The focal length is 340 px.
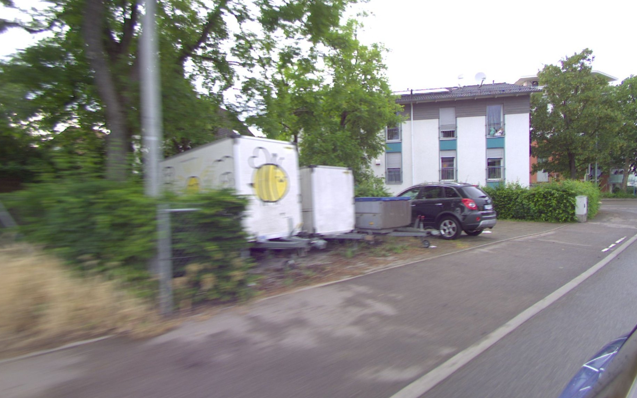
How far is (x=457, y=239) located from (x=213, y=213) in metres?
8.08

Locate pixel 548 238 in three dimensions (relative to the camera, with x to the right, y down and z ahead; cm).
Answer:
(716, 119, 1074)

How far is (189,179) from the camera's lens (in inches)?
288

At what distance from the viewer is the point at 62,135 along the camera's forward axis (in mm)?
10989

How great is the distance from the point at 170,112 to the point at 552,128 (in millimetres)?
27498

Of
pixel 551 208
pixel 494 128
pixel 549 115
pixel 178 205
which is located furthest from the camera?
pixel 549 115

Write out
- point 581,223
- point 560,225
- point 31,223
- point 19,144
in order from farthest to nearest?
point 581,223 > point 560,225 > point 19,144 > point 31,223

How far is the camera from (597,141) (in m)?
26.9

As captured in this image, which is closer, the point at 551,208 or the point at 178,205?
the point at 178,205

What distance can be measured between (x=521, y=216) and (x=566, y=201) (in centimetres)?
214

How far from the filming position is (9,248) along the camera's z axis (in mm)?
3929

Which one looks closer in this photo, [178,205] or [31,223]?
[178,205]

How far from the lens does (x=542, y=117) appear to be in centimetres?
2701

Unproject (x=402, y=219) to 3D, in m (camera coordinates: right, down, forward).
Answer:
(2.31, 0.54, 9.49)

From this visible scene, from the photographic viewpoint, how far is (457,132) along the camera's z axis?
25.2 m

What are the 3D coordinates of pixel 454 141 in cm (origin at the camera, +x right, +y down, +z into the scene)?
(931, -378, 2353)

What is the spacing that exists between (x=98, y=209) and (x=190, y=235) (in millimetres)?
1103

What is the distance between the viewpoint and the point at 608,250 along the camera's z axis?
8845 mm

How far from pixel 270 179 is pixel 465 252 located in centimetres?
477

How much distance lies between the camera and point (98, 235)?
4150mm

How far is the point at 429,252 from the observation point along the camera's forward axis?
7.99 m

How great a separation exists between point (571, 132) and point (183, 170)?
27.6 metres

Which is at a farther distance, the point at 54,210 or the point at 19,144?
the point at 19,144
